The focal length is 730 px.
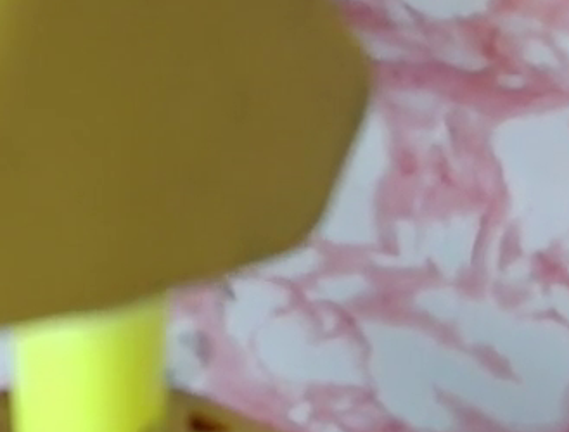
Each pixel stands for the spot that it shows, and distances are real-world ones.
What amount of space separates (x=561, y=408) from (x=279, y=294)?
120 mm

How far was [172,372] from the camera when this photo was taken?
0.26 meters

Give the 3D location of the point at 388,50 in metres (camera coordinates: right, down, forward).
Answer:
(0.047, -0.071, 0.314)

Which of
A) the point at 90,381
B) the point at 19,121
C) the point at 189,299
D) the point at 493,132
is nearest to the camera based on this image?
the point at 19,121

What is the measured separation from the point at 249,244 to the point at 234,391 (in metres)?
0.21

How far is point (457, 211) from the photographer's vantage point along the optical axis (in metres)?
0.28

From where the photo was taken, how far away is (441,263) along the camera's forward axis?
272 mm

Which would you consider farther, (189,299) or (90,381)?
(189,299)

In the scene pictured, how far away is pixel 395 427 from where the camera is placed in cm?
24.6

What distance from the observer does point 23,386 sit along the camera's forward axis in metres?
0.06

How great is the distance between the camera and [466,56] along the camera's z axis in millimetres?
311

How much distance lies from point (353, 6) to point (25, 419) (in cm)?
29.3

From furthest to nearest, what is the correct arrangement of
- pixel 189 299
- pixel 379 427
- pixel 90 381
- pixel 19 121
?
1. pixel 189 299
2. pixel 379 427
3. pixel 90 381
4. pixel 19 121

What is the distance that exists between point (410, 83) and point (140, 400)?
26.2cm

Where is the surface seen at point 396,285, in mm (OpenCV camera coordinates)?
(43, 27, 269)

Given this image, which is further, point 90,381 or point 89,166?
point 90,381

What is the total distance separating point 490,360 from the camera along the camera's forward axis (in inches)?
10.02

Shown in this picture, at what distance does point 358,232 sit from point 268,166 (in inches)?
9.27

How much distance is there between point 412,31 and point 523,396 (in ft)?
0.55

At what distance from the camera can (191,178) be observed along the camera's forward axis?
0.04 metres

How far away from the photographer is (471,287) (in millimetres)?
267

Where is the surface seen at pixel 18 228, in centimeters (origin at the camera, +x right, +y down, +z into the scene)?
(-1.2, 0.1, 3.2)

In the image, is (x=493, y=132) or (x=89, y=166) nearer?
(x=89, y=166)
